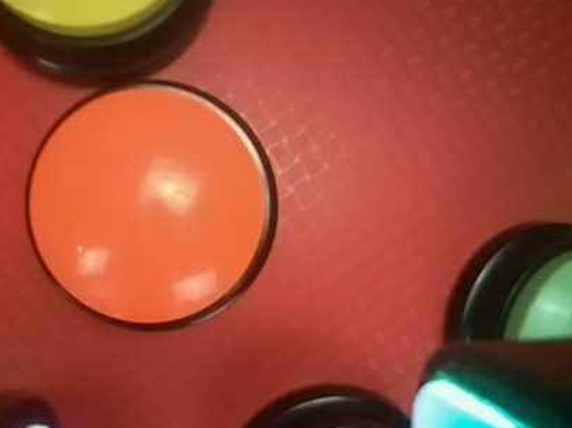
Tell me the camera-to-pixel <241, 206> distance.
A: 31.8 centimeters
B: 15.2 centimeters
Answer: B
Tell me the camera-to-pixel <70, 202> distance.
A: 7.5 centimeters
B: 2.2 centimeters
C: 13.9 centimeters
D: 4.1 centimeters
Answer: C
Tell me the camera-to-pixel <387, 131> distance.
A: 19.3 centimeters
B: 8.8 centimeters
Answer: A
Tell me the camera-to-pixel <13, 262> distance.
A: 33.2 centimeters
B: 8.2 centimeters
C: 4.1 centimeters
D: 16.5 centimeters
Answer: D
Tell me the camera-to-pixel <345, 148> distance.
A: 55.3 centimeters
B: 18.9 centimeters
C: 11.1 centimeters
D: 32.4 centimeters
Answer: B
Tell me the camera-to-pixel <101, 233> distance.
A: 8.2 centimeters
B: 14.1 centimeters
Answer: B
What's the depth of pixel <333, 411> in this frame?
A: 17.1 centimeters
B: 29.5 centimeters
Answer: A
